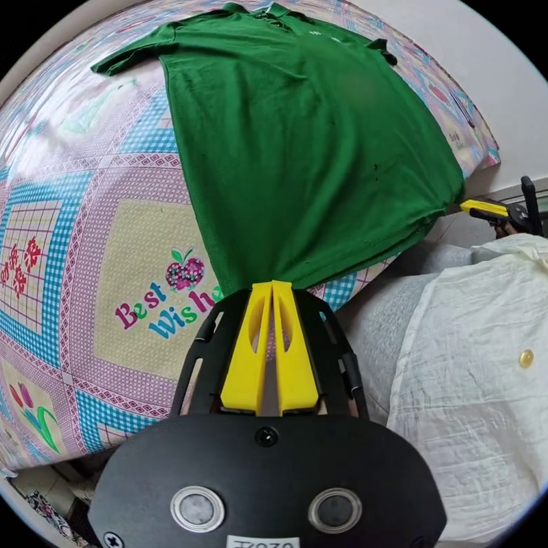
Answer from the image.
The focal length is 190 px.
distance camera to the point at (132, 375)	0.153 m.
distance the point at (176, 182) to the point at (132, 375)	0.206 m.
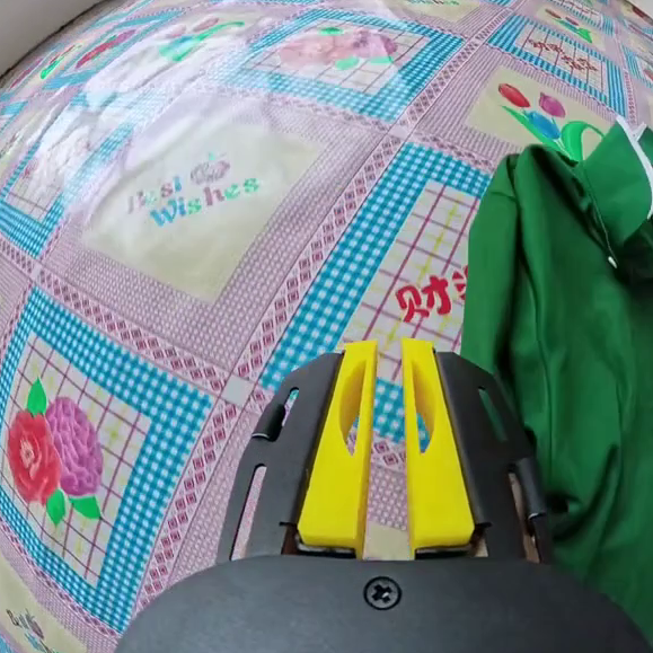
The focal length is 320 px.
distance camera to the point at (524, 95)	0.265 m.
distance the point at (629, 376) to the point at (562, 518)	0.134 m.
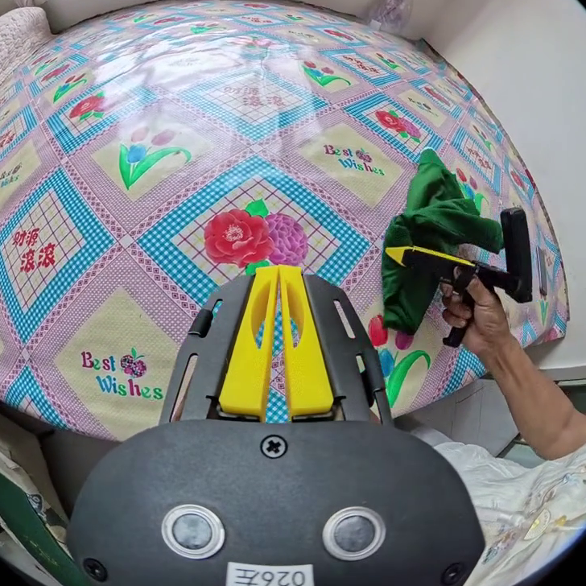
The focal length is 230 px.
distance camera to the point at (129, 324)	0.248 m.
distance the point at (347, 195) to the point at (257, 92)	0.327 m.
